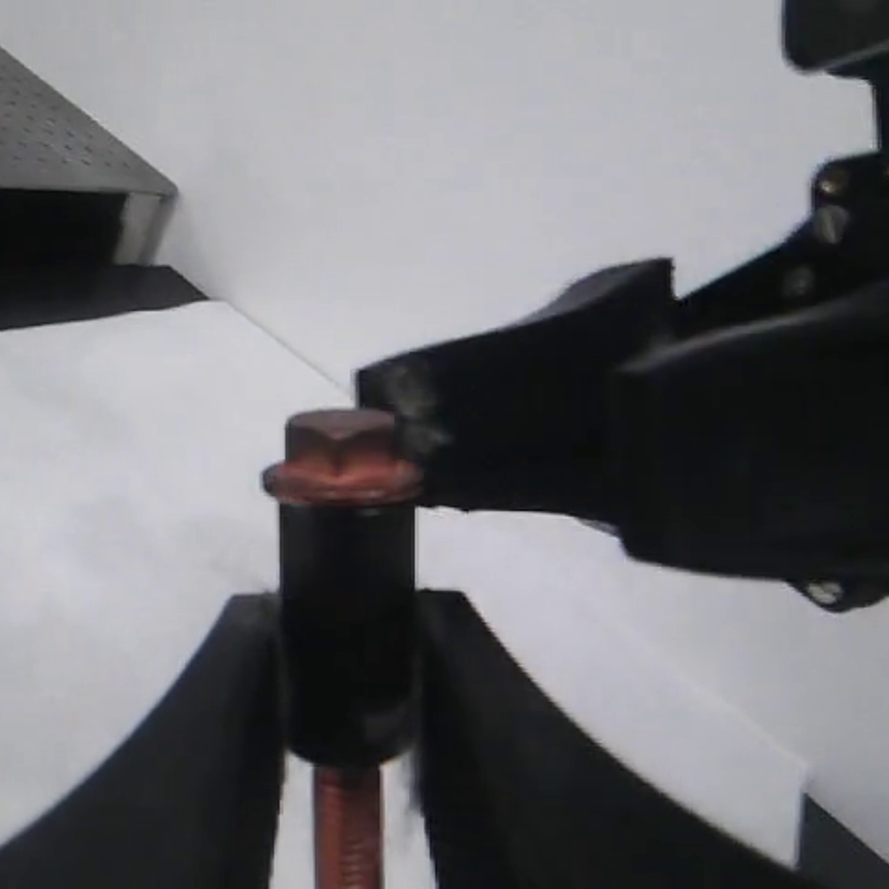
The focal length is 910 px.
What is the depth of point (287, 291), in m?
0.79
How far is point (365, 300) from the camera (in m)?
0.74
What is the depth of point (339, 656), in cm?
10.7
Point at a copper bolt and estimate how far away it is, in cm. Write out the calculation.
Position in the image: (343, 452)
Edges: (286, 458), (412, 458)
Size in pixels = 412 − 286 = 126 px
Real size ≈ 1.5 cm
Depth = focal length × real size ÷ size in pixels = 910 × 1.5 ÷ 126 = 10.8 cm
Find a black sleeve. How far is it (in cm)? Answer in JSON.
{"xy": [343, 612], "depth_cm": 10.6}
